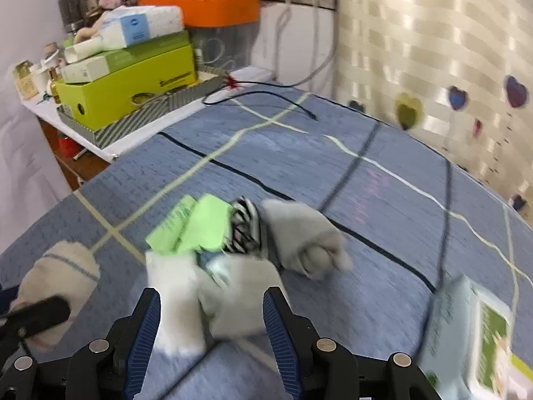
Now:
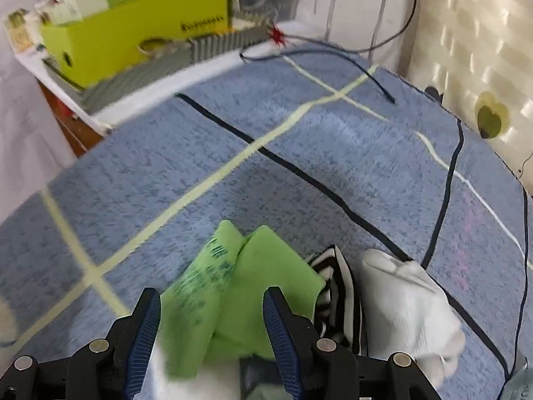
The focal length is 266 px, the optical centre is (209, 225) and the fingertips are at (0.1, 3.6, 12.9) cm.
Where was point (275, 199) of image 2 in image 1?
[217, 184]
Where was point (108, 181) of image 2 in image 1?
[119, 184]
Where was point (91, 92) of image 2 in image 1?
[101, 133]
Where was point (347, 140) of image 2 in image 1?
[269, 148]
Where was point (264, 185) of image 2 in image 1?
[211, 178]
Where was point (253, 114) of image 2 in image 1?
[207, 141]
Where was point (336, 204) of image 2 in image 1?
[255, 183]
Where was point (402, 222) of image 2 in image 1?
[304, 189]
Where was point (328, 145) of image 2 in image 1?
[255, 152]
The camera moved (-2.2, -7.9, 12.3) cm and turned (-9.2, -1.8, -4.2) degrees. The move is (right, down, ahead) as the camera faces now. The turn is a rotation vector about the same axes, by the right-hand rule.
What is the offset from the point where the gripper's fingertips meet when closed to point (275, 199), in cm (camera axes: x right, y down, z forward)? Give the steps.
Match in image 1: (217, 184)
Lens distortion: small
Without the rotation = (217, 184) rotated by (9.2, 1.8, 4.2) degrees = (231, 140)
Shift in y = 140 - 199 = -59 px
Pixels from centre = 140 - 225 = -85 px
Depth = (focal length × move down - pixels from centre × move ahead) / shift = (266 × (-7.9) - (-85) × 12.3) / (-59) = (-2101.4 - (-1045.5)) / (-59) = -1055.9 / (-59) = 17.9 cm
Right of the camera = (x - centre x) × depth / focal length = (275 - 209) × 17.9 / 266 = 4.4 cm
Down from the camera = (y - centre y) × depth / focal length = (199 - 225) × 17.9 / 266 = -1.7 cm
Offset = (right, down, depth) - fingertips = (4.4, -1.7, 17.9) - (0.1, 3.6, 12.9) = (4.3, -5.3, 5.0) cm
If I closed now, would that point be between the fingertips? no
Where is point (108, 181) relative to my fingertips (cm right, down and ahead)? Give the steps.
Match in image 1: (119, 184)
Lens distortion: small
Without the rotation = (119, 184) rotated by (9.2, 1.8, 4.2) degrees = (130, 133)
Shift in y = 133 - 181 = -48 px
Pixels from centre = 133 - 225 = -92 px
Depth = (focal length × move down - pixels from centre × move ahead) / shift = (266 × (-7.9) - (-92) × 12.3) / (-48) = (-2101.4 - (-1131.6)) / (-48) = -969.8 / (-48) = 20.2 cm
Right of the camera ≈ -8.2 cm
Down from the camera ≈ -3.6 cm
Offset = (right, down, depth) - fingertips = (-8.2, -3.6, 20.2) - (0.1, 3.6, 12.9) = (-8.3, -7.2, 7.3) cm
If I closed now, would that point be between the fingertips? no
